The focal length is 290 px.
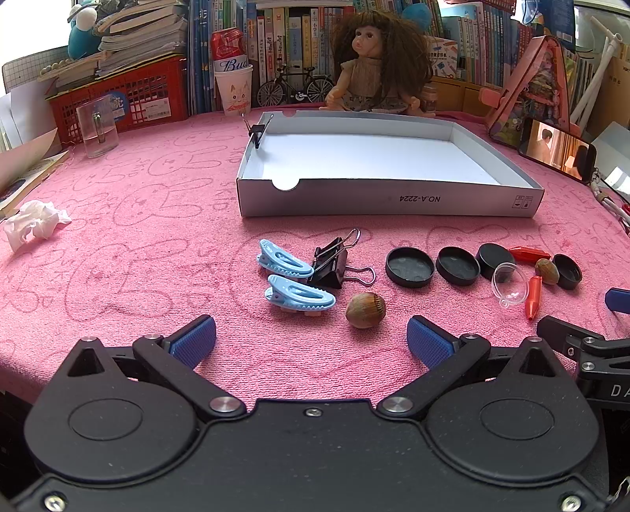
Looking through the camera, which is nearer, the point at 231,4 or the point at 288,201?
the point at 288,201

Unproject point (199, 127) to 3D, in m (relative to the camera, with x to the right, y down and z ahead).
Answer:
(-0.206, -0.220, 0.472)

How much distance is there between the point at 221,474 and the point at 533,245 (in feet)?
0.934

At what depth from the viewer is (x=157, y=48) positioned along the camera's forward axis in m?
0.423

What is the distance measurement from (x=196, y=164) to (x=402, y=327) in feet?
0.974

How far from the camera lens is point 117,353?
0.263 feet

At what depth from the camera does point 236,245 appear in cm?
20.9

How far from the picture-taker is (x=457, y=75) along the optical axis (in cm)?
53.6

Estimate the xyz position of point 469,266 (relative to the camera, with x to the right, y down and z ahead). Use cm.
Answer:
(11.2, 1.3, 19.0)

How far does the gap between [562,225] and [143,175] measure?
0.503 meters

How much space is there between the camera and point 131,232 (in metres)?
0.221

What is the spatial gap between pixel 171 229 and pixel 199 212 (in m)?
0.031

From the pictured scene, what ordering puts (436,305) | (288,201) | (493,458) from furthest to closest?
(288,201) → (436,305) → (493,458)

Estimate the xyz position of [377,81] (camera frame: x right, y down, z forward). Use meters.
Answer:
(0.121, -0.315, 0.480)

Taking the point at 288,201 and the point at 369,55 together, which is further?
the point at 369,55

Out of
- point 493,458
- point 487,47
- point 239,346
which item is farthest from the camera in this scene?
point 487,47

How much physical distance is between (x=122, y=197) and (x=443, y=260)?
32.1cm

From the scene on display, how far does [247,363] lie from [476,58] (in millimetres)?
761

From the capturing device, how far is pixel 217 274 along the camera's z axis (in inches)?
7.35

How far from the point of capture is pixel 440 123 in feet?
1.318

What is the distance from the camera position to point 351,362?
0.140 metres

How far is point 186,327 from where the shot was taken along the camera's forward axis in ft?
0.373

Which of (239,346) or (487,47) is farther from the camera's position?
(487,47)
